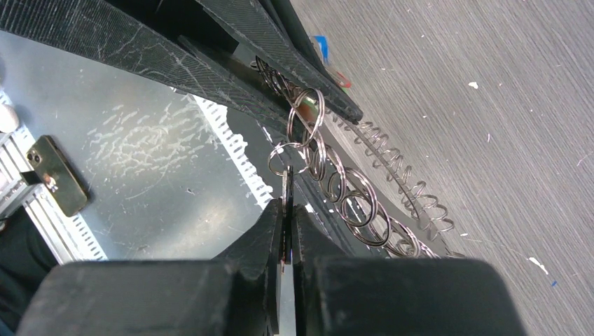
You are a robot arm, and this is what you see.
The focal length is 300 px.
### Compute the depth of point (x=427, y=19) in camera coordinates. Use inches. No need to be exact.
14 inches or so.

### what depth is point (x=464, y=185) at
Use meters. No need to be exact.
0.37 meters or so.

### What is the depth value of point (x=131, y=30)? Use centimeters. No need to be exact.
Maybe 10 centimeters.

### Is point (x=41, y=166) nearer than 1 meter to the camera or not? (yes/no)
yes

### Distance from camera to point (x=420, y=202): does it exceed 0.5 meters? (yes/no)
no

